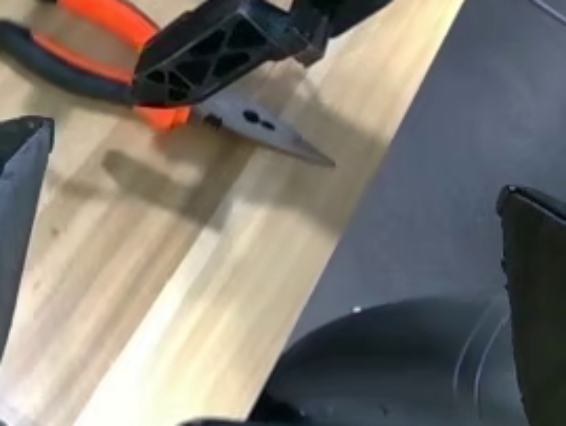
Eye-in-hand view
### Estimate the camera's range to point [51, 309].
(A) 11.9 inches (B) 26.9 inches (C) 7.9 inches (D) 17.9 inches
A

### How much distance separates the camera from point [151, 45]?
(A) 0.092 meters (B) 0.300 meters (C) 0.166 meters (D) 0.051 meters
B

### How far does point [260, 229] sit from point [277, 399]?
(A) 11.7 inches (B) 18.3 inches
A

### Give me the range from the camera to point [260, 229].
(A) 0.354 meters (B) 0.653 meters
A

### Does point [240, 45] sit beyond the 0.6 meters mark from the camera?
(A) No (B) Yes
A

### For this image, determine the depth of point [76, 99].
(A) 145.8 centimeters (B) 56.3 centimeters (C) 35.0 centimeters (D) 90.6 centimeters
C

